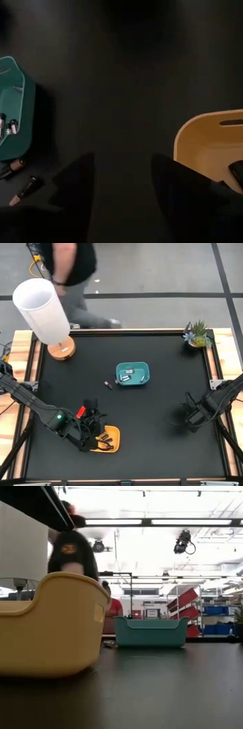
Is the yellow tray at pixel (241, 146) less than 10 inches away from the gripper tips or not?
yes
